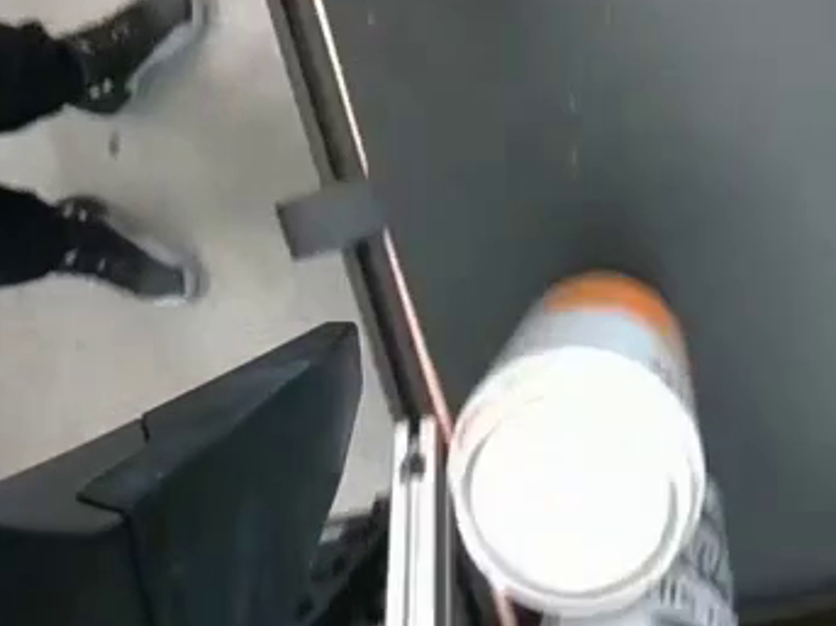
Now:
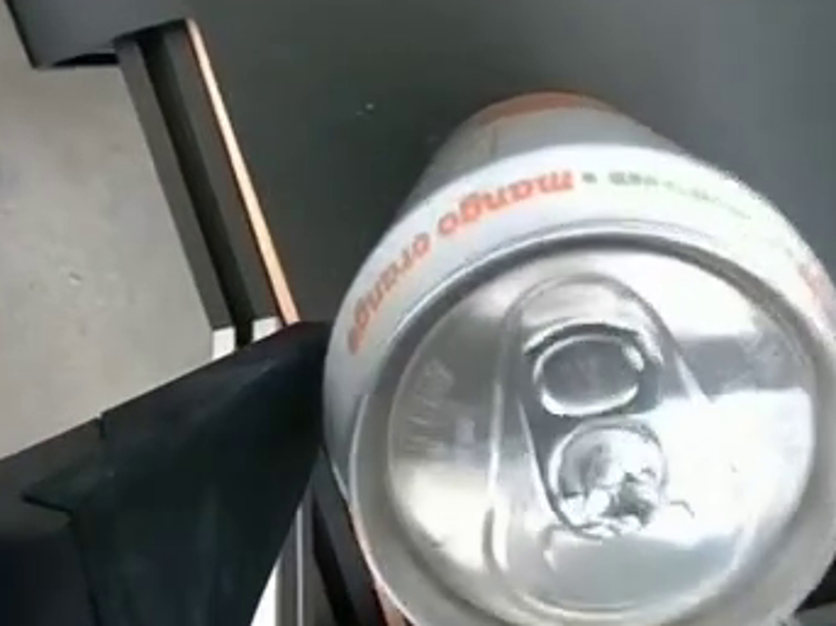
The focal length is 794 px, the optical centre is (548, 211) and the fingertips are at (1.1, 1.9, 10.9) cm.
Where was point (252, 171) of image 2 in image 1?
[418, 314]
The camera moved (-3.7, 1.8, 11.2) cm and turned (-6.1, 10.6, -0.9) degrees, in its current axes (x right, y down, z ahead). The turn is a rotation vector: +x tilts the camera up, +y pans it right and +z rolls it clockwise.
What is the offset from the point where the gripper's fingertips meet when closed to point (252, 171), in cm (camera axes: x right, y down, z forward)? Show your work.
Match in image 1: (418, 314)
Lens distortion: small
With the camera's turn undone = (418, 314) rotated by (6.1, -10.6, 0.9) degrees = (261, 228)
Shift in y = 228 - 171 = 57 px
Pixels from centre = 228 - 211 = 17 px
Depth = (focal length × move down - pixels from centre × move ahead) / shift = (794 × 1.8 - 17 × 11.2) / 57 = (1429.2 - 190.4) / 57 = 1238.8 / 57 = 21.7 cm
Right of the camera = (x - centre x) × depth / focal length = (252 - 548) × 21.7 / 794 = -8.1 cm
Down from the camera = (y - centre y) × depth / focal length = (171 - 211) × 21.7 / 794 = -1.1 cm
From the fingertips = (right, down, depth) - fingertips = (-8.1, -1.1, 21.7) - (1.1, 1.9, 10.9) = (-9.2, -3.0, 10.8) cm
Would the fingertips close on that exact spot? no
